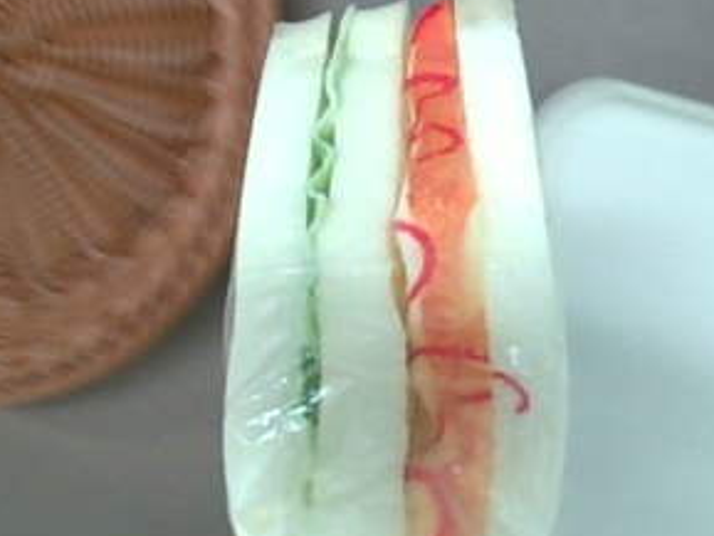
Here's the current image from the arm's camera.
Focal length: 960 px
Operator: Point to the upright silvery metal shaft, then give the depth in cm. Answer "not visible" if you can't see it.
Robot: not visible
